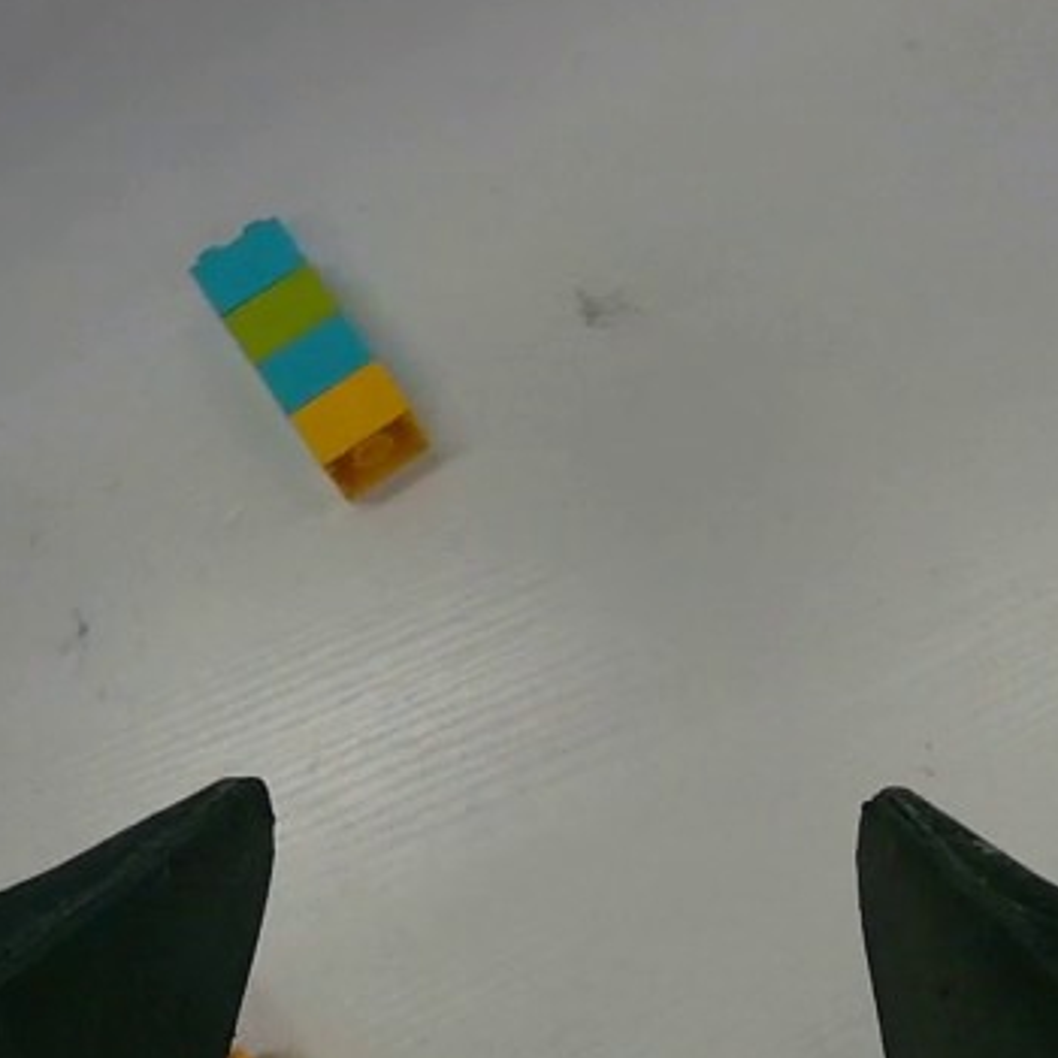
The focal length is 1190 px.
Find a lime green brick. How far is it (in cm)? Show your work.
Pixel: (291, 306)
Edges: (236, 342), (325, 285)
Apparent span = √((325 − 236)² + (342 − 285)²) = 106 px
True span ≈ 3.1 cm
Depth = focal length × true span ÷ apparent span = 1190 × 3.1 ÷ 106 = 34.8 cm
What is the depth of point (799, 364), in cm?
37.1
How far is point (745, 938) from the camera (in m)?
0.339
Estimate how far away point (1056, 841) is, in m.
0.340
